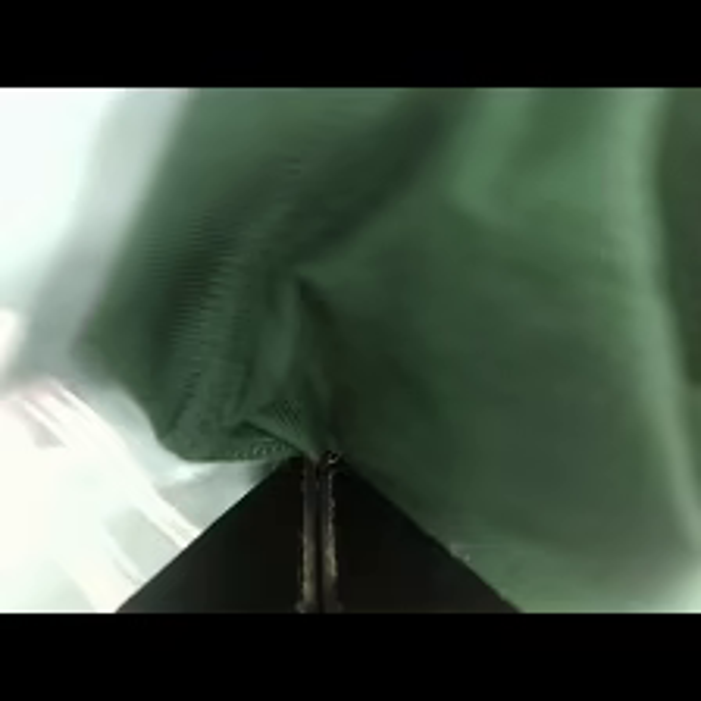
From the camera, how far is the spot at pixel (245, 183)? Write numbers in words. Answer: One hundred twenty-three millimetres
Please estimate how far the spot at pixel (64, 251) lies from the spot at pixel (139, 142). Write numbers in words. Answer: Twenty-one millimetres
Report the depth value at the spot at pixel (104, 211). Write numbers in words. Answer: One hundred twenty-three millimetres
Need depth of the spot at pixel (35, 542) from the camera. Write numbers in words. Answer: One hundred fifty-six millimetres
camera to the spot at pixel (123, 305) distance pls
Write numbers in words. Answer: One hundred twenty-nine millimetres
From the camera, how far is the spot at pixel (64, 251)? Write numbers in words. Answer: One hundred twenty-one millimetres
